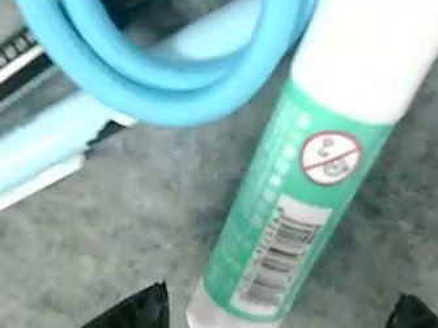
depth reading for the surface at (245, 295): 11 cm
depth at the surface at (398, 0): 8 cm
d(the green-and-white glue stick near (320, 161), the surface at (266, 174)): 1 cm
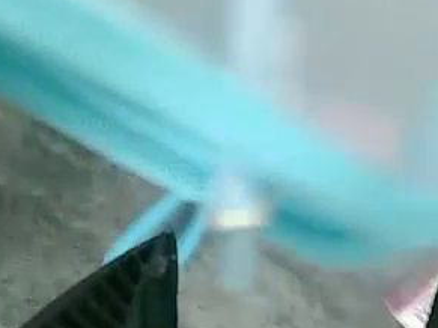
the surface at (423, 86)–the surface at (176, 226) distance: 10 cm
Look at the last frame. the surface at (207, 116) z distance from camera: 15 cm
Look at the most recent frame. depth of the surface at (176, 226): 24 cm
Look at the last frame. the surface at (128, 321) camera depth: 11 cm
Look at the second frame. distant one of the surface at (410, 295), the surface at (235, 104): The surface at (410, 295)
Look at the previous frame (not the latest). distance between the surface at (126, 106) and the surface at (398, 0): 4 cm
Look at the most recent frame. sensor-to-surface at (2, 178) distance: 24 cm
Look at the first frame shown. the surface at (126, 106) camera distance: 10 cm
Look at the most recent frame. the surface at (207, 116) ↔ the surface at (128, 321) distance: 6 cm
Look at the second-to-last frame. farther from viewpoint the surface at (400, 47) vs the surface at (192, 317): The surface at (192, 317)
